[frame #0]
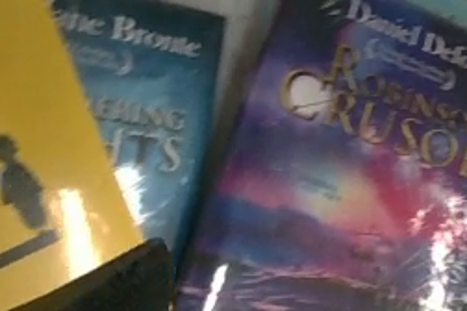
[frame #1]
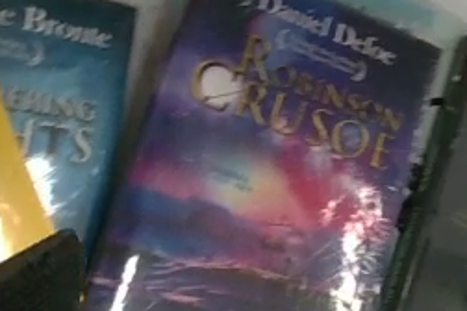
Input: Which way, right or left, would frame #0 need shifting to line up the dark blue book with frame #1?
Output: left
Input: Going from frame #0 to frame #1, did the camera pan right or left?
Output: right
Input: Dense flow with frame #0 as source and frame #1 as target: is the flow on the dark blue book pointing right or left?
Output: left
